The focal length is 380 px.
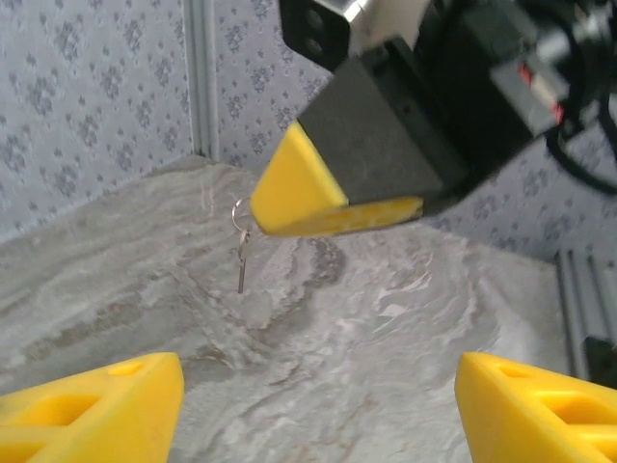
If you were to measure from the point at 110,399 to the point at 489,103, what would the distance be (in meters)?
0.112

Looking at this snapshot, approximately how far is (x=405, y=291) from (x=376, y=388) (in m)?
0.157

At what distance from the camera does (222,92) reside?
2.549 feet

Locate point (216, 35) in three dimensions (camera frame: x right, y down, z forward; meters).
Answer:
(-0.173, -0.377, 0.721)

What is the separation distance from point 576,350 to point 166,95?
2.519 feet

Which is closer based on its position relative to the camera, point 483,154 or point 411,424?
point 483,154

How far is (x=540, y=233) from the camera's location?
0.602 meters

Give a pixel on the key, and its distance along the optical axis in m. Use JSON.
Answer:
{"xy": [242, 258], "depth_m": 0.498}

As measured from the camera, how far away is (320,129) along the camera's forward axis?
11.6 cm

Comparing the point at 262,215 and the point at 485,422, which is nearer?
the point at 485,422

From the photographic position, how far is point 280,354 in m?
0.397

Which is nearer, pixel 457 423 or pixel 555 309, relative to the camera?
pixel 457 423

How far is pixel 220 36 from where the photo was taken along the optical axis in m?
0.719

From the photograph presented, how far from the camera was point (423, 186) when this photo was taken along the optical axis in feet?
0.361

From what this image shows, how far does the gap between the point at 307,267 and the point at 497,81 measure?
43.4 cm

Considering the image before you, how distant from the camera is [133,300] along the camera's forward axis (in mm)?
434

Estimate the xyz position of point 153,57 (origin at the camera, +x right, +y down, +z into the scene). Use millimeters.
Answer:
(-273, -311, 671)

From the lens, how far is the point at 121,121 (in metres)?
0.653
